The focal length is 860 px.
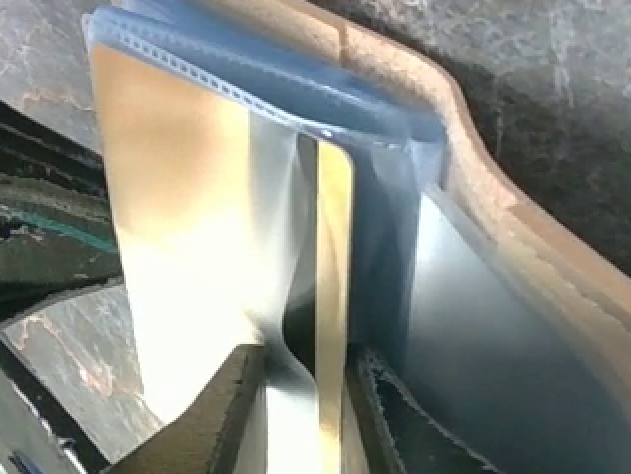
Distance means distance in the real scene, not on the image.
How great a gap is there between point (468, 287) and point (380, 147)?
22mm

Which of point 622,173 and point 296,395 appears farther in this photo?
point 296,395

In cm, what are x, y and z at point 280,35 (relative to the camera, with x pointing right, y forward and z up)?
(-0.5, 12.9, 3.0)

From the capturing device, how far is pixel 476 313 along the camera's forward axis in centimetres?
11.4

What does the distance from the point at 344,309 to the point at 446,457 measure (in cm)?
3.6

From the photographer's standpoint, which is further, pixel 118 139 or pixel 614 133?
pixel 118 139

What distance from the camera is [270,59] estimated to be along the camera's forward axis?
12.4cm

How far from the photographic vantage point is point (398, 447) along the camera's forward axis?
0.096 m

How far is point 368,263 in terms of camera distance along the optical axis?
0.123 m

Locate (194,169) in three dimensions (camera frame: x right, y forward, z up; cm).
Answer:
(-1.9, 13.4, 1.0)

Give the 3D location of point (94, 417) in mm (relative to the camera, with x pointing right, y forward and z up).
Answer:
(-82, 319, -67)

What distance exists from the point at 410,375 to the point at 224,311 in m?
0.035

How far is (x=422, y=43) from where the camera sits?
0.376ft

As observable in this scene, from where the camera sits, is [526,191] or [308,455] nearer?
[526,191]

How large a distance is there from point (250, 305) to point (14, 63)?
0.129 metres

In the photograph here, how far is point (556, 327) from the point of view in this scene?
0.348ft

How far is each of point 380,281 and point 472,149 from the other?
0.082ft

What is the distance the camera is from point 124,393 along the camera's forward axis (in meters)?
0.277

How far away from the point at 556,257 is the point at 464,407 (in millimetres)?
28

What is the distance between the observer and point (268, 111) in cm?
11.7

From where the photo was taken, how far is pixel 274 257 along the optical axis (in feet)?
0.428

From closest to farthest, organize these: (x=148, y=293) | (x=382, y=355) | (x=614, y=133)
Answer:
(x=614, y=133), (x=382, y=355), (x=148, y=293)

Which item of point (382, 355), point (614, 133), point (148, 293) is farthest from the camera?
point (148, 293)
